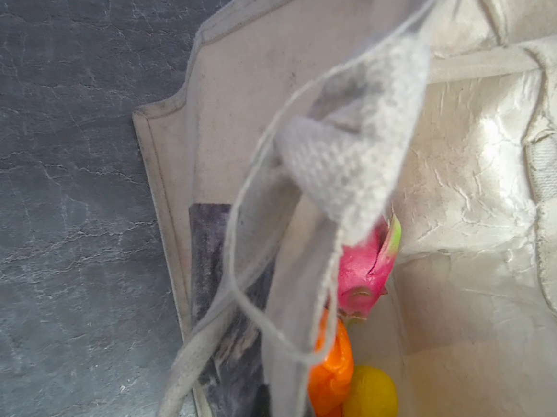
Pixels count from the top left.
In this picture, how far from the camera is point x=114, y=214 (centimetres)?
approximately 27.6 cm
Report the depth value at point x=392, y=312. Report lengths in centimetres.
approximately 32.4 cm
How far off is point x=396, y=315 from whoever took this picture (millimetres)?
approximately 323 mm
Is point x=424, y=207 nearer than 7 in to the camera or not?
nope
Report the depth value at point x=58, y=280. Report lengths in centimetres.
approximately 25.1 cm
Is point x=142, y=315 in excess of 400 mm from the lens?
nope
